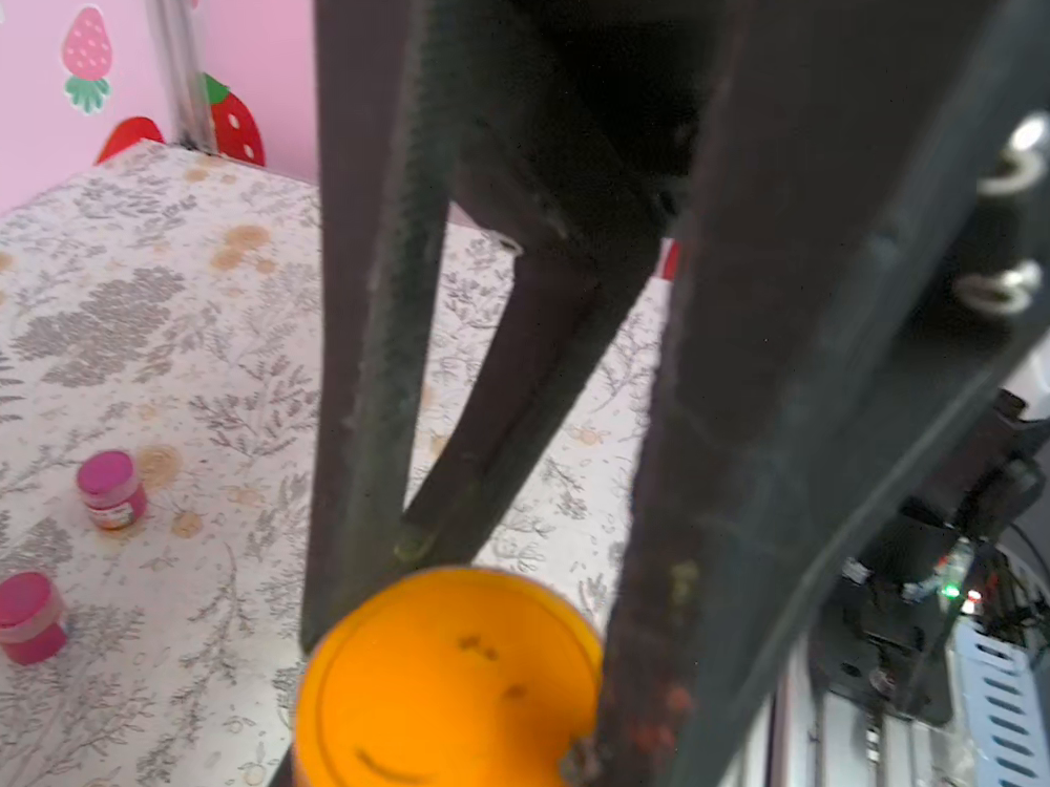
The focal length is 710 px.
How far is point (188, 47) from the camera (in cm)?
78.9
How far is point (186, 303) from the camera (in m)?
0.595
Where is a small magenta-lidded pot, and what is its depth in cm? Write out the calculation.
Position in the image: (26, 608)
Opposite edges: (7, 578), (47, 658)
Size in the image = sqrt((47 - 7)^2 + (658 - 578)^2) = 89 px
Actual size ≈ 4.3 cm
Distance from the camera = focal length * actual size / size in the image = 710 * 4.3 / 89 = 34.3 cm
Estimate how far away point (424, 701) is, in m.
0.069
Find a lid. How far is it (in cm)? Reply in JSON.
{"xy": [446, 704], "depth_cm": 6.9}
